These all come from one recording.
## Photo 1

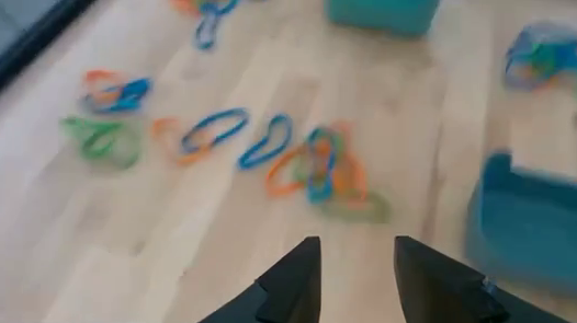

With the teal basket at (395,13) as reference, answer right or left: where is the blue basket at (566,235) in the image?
Right.
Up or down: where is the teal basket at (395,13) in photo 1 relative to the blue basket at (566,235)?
Up.
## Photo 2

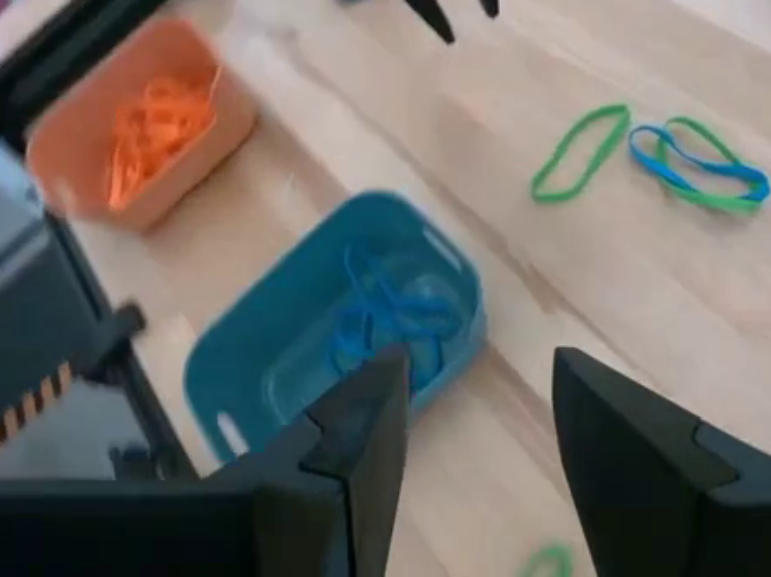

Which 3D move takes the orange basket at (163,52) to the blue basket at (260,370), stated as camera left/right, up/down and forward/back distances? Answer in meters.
Right: 0.099 m, down: 0.223 m, back: 0.084 m.
